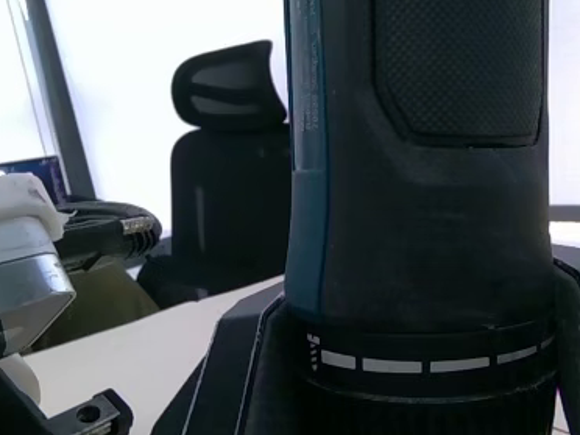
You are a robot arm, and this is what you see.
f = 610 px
- est. distance the surface at (x=434, y=254) to the surface at (x=373, y=11): 1 inch
- depth at the surface at (x=373, y=11): 3 inches
- the surface at (x=382, y=272) distance to camera: 3 inches
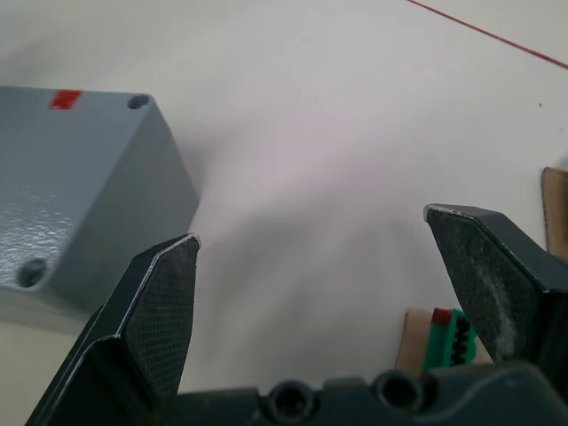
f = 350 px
- est. distance the surface at (x=177, y=350) to the surface at (x=306, y=367): 2 inches
- depth at the surface at (x=239, y=185): 6 inches
- the surface at (x=54, y=99) distance to camera: 4 inches
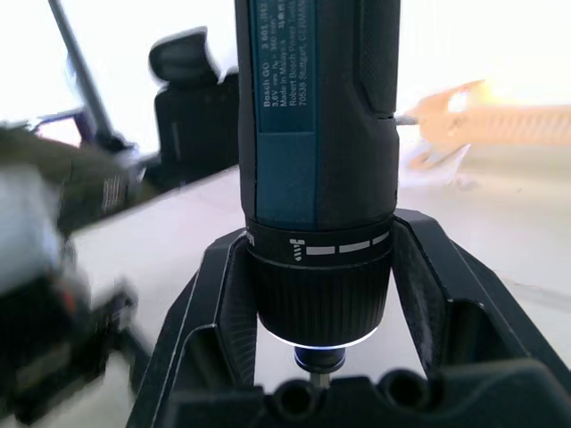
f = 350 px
- est. distance the surface at (x=442, y=288) to the surface at (x=354, y=153): 1 inch
- depth at the surface at (x=333, y=275): 3 inches
- the surface at (x=339, y=144) distance to camera: 3 inches
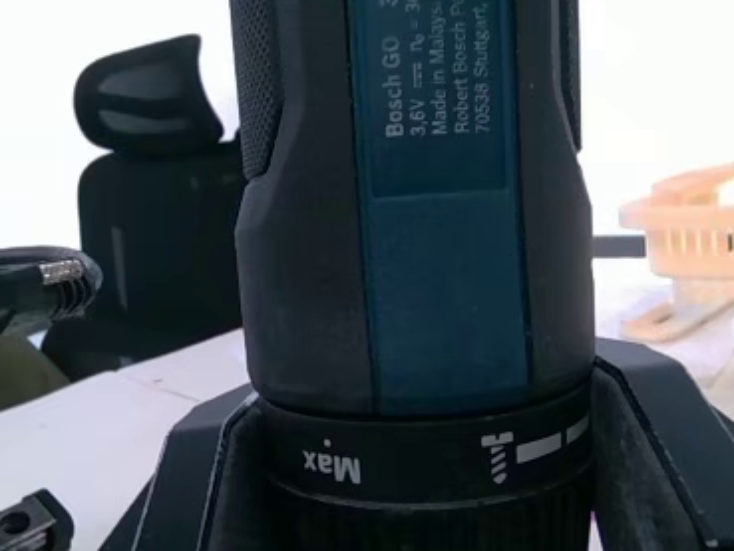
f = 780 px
- est. distance the surface at (x=496, y=118) to the surface at (x=611, y=374): 1 inch
- depth at the surface at (x=707, y=281): 20 inches
- the surface at (x=496, y=118) distance to camera: 3 inches
